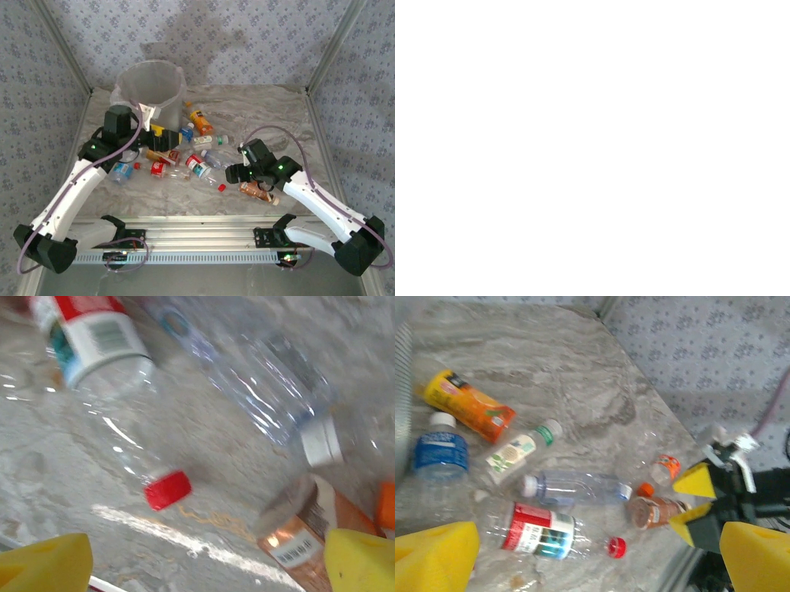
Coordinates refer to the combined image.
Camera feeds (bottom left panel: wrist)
In this image, the red cap @ x=167, y=488 sits on the gripper's left.
In this image, the red-and-white-labelled bottle @ x=90, y=322 sits on the gripper's left.
In this image, the white cap @ x=321, y=441 sits on the gripper's right.
